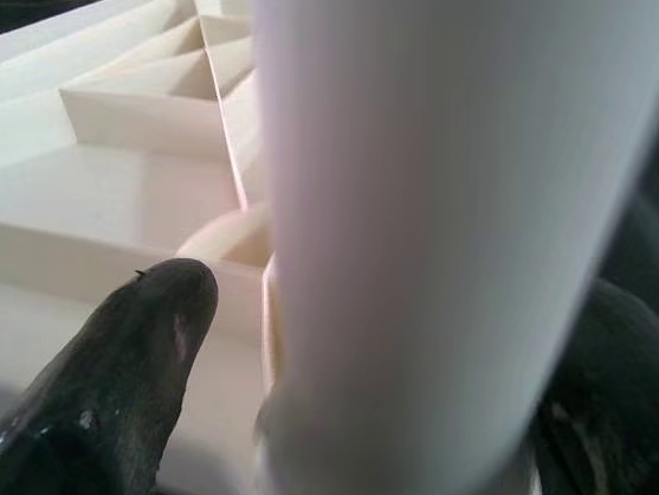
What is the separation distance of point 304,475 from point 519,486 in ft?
0.102

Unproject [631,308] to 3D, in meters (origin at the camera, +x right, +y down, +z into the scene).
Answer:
(0.041, 0.008, 0.067)

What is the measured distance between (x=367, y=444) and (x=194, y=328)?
3.8 cm

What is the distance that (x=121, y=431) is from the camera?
0.202 ft

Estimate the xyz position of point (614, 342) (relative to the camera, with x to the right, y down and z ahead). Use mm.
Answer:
(37, 12, 63)

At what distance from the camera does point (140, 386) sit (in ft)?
0.215

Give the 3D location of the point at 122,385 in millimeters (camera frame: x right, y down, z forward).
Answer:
(-27, 18, 63)

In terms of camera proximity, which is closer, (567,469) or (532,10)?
(532,10)

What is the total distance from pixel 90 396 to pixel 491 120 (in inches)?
2.32

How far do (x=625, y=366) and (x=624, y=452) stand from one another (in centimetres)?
1.1

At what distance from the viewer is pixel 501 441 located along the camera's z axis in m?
0.064

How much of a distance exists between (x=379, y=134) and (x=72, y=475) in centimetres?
5.5

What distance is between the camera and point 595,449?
6.4 cm

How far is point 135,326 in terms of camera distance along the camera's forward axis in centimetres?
6.9

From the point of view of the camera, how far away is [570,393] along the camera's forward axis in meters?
0.065

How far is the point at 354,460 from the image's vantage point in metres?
0.063

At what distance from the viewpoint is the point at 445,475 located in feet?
0.209

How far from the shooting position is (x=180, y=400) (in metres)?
0.081
